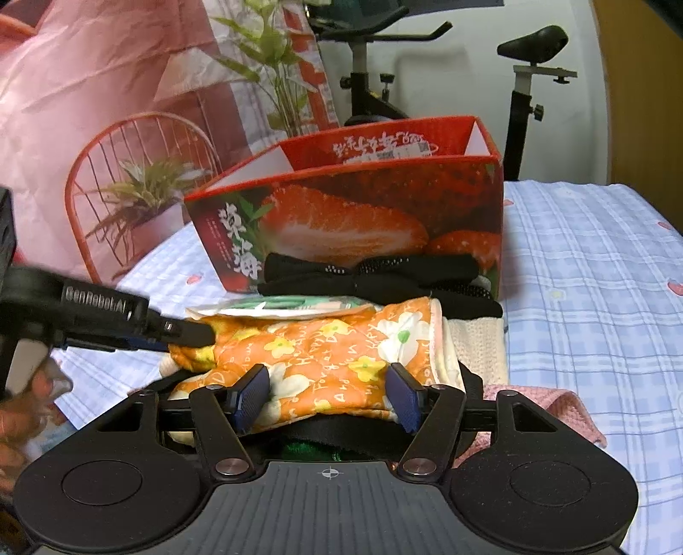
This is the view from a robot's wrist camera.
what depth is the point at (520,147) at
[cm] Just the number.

76.8

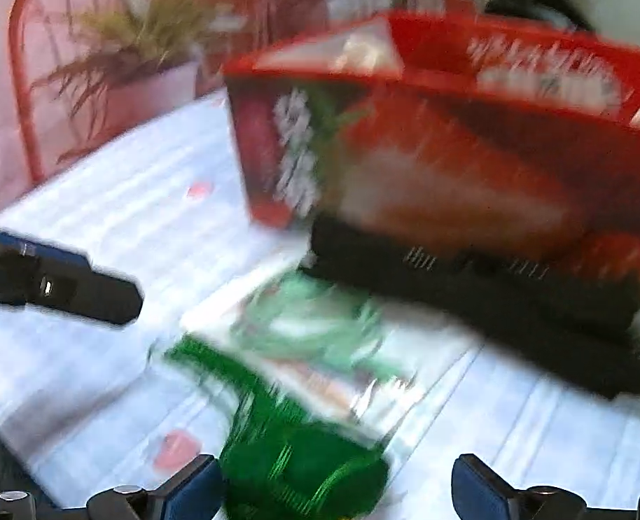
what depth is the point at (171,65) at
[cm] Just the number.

72.3

